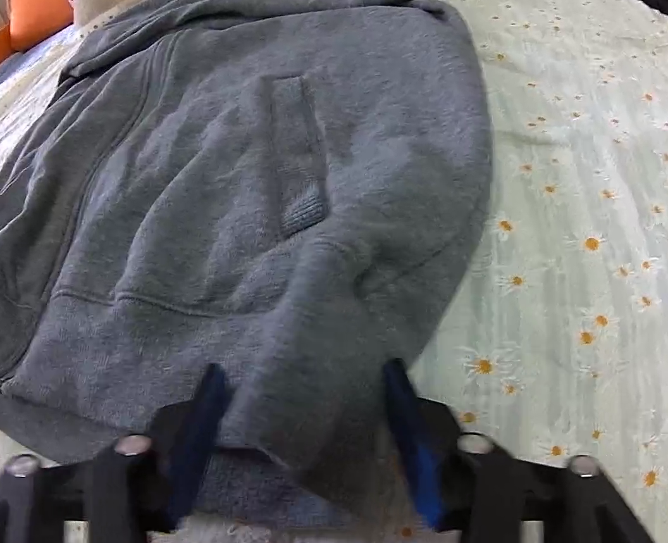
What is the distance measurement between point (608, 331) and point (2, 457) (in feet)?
0.907

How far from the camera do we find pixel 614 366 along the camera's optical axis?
0.347 feet

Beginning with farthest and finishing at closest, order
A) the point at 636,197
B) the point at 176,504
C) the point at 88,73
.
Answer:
1. the point at 88,73
2. the point at 636,197
3. the point at 176,504

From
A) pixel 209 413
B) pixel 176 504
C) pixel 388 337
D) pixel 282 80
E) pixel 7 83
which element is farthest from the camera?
pixel 7 83

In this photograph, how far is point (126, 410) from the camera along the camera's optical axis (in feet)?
0.400

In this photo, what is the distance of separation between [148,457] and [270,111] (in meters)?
0.180

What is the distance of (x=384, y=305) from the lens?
12.3 cm

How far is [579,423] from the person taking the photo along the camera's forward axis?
10.0cm

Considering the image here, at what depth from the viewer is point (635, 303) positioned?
11.5 cm

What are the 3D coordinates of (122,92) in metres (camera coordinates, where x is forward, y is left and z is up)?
(0.255, 0.167, 0.144)

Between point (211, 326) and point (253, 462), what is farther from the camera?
point (211, 326)

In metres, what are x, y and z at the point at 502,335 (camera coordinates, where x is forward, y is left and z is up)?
(0.122, -0.057, -0.021)

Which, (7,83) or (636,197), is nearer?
(636,197)

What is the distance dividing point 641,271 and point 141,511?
0.178 meters

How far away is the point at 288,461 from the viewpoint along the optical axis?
0.092 metres

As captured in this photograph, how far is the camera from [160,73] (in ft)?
0.847

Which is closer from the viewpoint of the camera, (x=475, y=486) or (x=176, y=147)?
(x=475, y=486)

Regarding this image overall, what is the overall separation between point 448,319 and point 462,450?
61 mm

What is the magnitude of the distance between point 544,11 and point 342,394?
0.356m

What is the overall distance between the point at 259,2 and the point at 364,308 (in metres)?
0.296

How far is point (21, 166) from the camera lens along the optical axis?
25.0cm

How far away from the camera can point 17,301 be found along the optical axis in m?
0.162

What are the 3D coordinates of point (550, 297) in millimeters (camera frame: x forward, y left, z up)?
(125, -78, -10)
